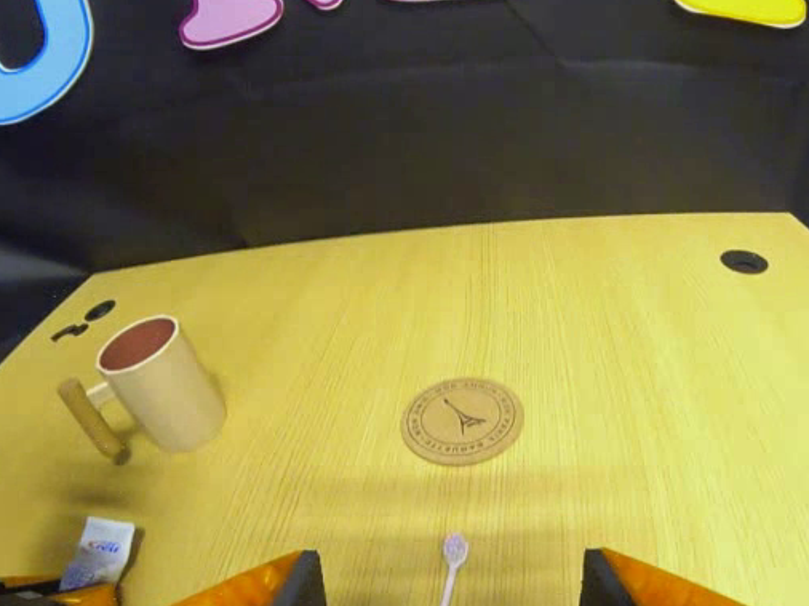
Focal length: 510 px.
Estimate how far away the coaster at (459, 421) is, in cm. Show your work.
Real span: about 8.8 cm
Edge pixels: (402, 422), (520, 422)
Span in the image = 520 - 402 = 118 px
Depth = focal length * real span / span in the image = 510 * 8.8 / 118 = 38.0 cm
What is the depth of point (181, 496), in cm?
35.1
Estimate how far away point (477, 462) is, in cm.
34.0
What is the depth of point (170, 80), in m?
0.460
